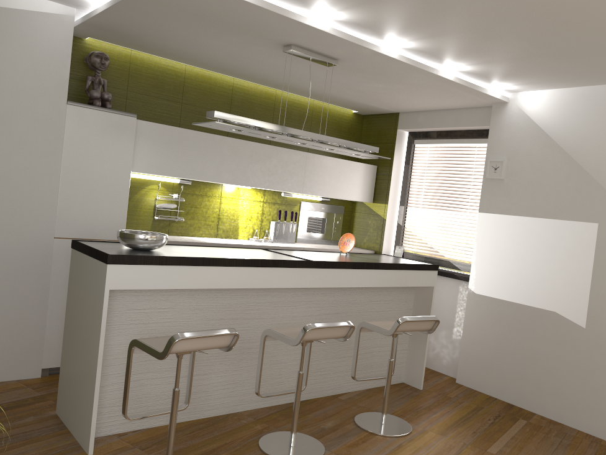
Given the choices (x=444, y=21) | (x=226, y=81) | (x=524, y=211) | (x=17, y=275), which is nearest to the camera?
(x=444, y=21)

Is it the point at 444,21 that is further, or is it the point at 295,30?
the point at 295,30

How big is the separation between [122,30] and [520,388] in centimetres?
438

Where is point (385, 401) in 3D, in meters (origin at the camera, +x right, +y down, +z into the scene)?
(0.60, 1.26, 3.99)

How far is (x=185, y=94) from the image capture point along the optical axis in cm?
515

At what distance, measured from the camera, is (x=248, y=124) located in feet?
12.3

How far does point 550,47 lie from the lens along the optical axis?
3.65m

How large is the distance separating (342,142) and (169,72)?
1816 millimetres

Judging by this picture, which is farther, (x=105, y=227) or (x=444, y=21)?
(x=105, y=227)

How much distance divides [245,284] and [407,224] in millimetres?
3078

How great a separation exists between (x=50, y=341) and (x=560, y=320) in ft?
13.3

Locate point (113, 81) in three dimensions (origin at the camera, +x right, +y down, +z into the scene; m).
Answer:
(-1.62, -1.25, 4.73)

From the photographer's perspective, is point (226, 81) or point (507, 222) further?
point (226, 81)

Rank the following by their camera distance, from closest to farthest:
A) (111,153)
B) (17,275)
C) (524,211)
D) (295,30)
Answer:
(295,30), (17,275), (111,153), (524,211)

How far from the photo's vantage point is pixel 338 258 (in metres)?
4.43

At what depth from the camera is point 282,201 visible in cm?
599

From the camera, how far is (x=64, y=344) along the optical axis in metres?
3.52

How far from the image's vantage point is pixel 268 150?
5406 millimetres

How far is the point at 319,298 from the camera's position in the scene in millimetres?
4311

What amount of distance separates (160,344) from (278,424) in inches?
54.1

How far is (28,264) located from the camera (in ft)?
13.2

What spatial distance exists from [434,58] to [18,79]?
9.93 ft

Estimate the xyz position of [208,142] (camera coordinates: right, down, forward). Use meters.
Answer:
(-0.85, -0.77, 4.99)
